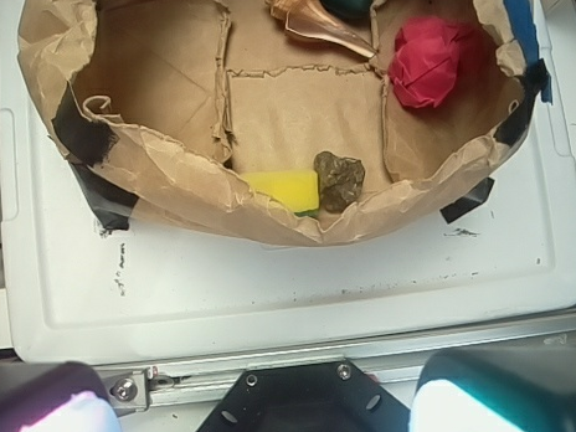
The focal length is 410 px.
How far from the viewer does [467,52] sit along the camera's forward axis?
0.251 meters

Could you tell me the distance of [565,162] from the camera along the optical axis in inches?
11.66

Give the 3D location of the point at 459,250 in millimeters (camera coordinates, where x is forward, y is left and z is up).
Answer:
(283, -116, -23)

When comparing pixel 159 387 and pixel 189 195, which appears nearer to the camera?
pixel 189 195

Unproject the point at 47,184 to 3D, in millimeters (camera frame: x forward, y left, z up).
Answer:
(271, 167, 23)

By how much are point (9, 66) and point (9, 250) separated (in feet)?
0.445

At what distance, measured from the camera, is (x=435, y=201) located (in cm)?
16.7

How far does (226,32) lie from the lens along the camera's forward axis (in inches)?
11.08

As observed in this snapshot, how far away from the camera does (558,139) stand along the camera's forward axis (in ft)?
0.978

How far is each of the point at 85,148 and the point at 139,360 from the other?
161mm

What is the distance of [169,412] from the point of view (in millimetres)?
277

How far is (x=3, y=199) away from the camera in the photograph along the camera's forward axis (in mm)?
266

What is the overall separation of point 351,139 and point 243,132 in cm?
7.3

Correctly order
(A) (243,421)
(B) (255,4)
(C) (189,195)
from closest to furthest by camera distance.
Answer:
(C) (189,195) < (A) (243,421) < (B) (255,4)

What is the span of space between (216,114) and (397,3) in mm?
148

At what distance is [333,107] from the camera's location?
285 millimetres

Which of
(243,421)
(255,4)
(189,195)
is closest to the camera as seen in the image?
(189,195)

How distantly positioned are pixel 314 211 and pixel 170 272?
0.104 metres

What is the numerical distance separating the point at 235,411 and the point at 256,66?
9.09 inches

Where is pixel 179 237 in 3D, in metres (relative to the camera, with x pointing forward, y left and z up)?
(0.272, 0.073, -0.014)

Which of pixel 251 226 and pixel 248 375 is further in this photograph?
pixel 248 375

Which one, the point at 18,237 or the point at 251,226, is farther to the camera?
the point at 18,237

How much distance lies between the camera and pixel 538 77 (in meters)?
0.168
